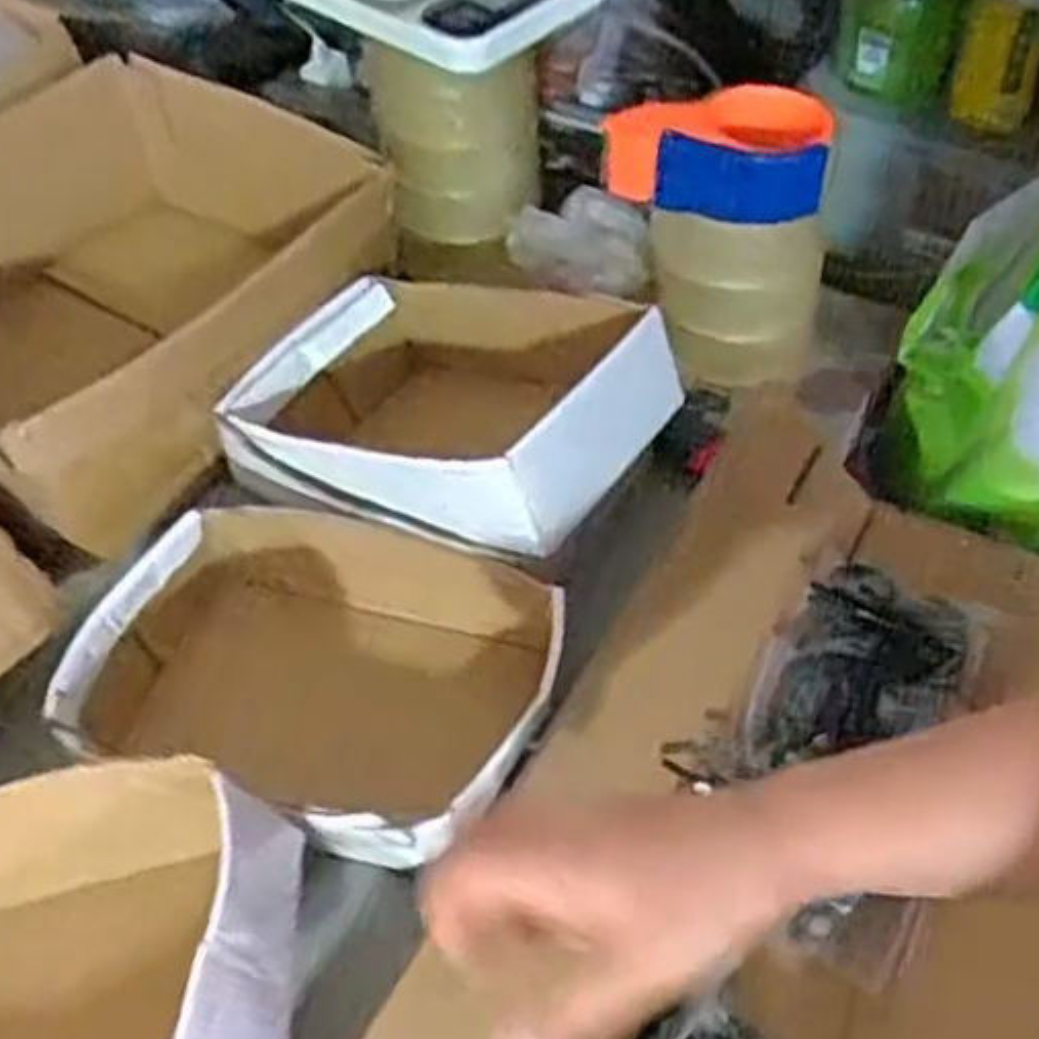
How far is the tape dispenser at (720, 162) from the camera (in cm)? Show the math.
Edges: (603, 153), (828, 153)
Physical span: about 14.2 cm
Apparent span = 828 - 603 = 225 px
Focal length: about 1280 px
Distance from the camera = focal length * physical span / apparent span = 1280 * 14.2 / 225 = 80.8 cm
